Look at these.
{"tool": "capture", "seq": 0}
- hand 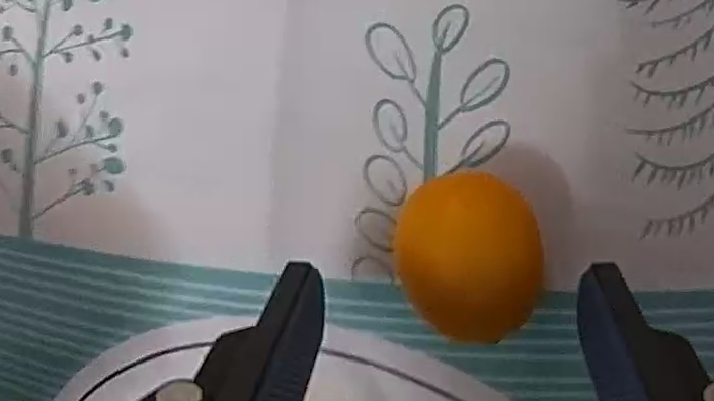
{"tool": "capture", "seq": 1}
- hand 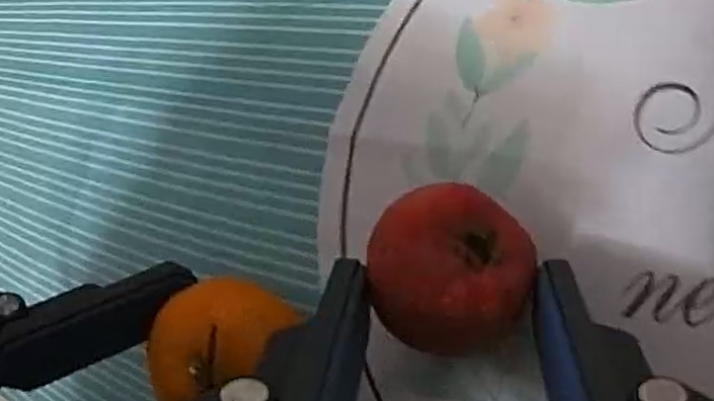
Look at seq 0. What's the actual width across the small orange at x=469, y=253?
I'd estimate 1.2 in.
